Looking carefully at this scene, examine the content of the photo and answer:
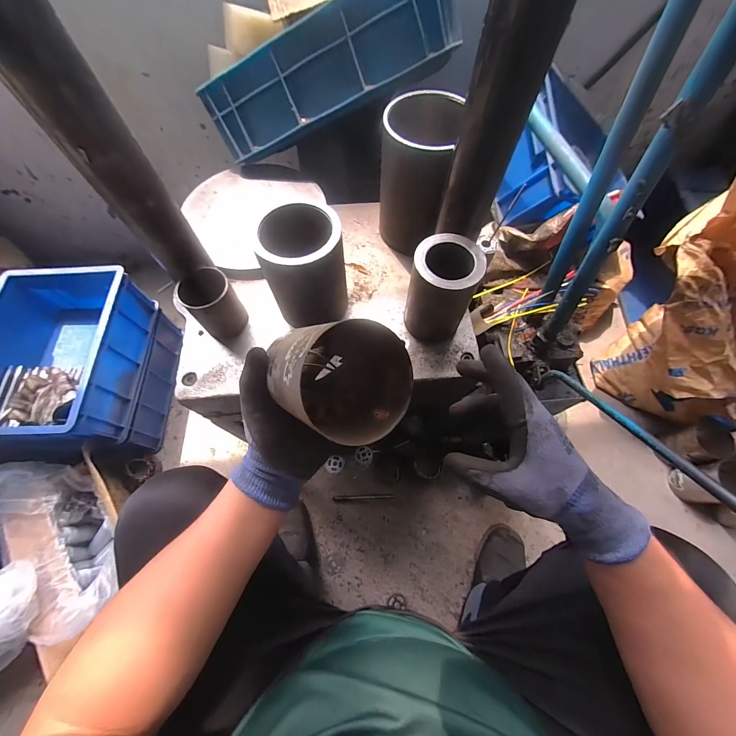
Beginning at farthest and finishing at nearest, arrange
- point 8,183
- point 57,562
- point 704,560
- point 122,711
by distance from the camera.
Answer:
point 8,183, point 57,562, point 704,560, point 122,711

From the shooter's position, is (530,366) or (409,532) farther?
(409,532)

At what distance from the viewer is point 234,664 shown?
359 mm

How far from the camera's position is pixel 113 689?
0.809 ft

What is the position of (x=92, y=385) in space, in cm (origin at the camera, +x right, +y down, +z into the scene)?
(-56.9, 3.7, 64.8)

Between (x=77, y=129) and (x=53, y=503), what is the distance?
0.81 meters

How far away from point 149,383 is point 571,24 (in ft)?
4.43

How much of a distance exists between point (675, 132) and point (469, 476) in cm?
37.7

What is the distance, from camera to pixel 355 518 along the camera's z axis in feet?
2.59

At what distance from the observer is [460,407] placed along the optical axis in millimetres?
360

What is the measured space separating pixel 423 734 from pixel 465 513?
571mm

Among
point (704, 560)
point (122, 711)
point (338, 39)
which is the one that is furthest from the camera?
point (338, 39)

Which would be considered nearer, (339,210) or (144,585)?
(144,585)

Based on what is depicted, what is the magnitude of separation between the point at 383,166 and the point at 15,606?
1004mm

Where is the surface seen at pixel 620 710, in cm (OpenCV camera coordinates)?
(25.6, 34.7, 31.8)

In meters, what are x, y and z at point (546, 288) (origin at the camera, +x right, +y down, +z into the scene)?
(0.302, -0.135, 0.532)

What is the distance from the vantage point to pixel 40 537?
675 mm

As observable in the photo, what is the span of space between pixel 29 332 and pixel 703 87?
1224mm

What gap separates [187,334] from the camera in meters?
0.49

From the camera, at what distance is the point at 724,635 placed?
0.793ft

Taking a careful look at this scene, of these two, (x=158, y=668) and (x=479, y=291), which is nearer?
(x=158, y=668)

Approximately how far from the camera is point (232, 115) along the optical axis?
549 millimetres

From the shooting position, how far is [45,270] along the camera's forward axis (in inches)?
29.95
